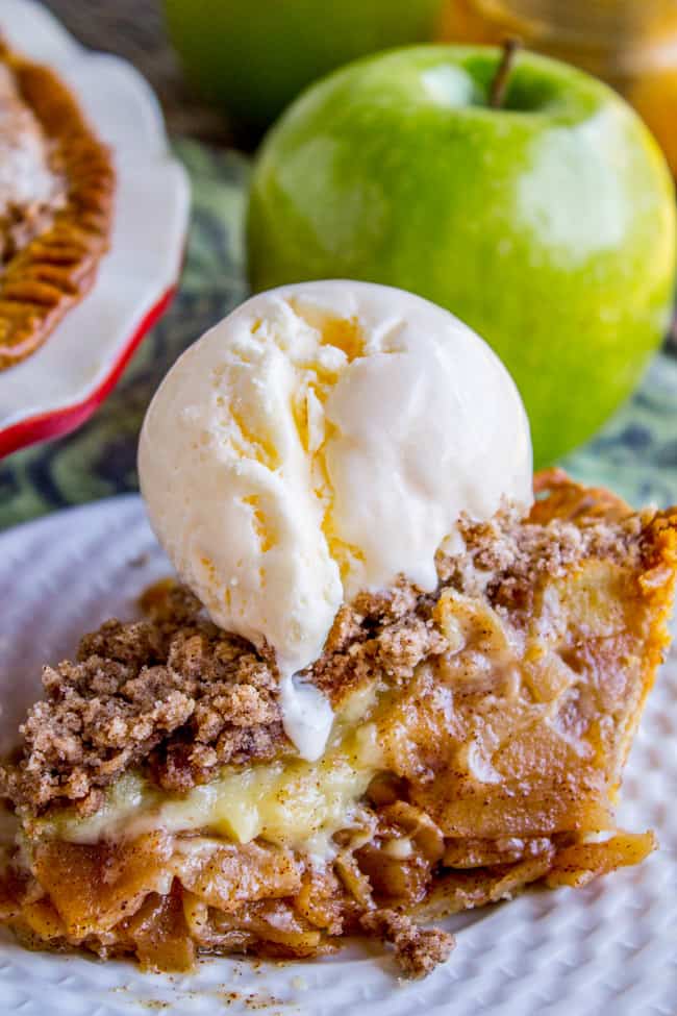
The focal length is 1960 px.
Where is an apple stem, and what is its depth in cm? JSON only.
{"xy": [503, 73], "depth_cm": 35.4}
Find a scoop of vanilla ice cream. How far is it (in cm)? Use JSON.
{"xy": [326, 461], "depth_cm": 27.3}
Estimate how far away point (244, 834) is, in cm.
26.4
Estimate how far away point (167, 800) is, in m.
0.263
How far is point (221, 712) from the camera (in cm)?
26.1
